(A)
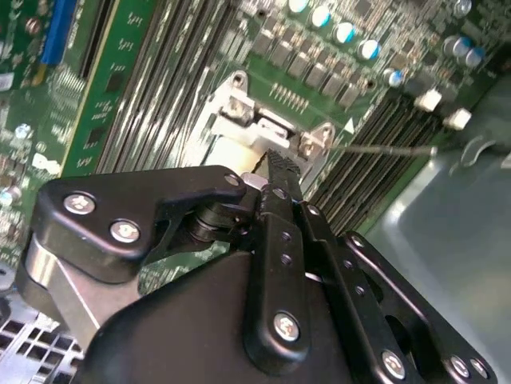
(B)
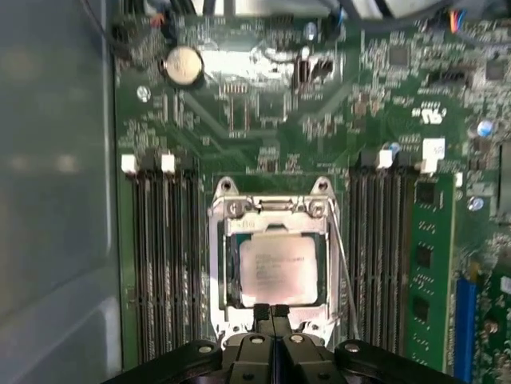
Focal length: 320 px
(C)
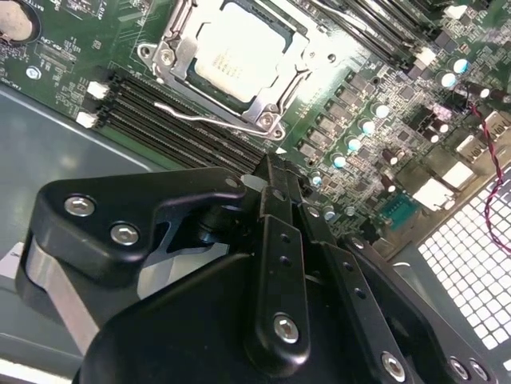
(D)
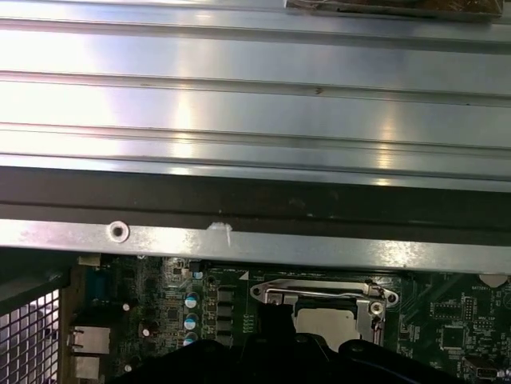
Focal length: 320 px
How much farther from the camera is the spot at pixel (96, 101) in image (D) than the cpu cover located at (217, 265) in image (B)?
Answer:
6.6 cm
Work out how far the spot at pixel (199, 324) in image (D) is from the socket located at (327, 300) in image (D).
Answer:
9.1 cm
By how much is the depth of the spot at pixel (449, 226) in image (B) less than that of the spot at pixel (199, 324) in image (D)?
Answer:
6.7 cm
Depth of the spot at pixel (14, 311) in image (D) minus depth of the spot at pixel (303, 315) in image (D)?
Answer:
-6.2 cm
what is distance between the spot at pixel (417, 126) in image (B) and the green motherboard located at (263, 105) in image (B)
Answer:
9.1 cm
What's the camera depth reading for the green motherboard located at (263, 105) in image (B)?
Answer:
18.2 cm
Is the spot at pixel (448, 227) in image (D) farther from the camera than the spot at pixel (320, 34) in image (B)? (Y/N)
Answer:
N
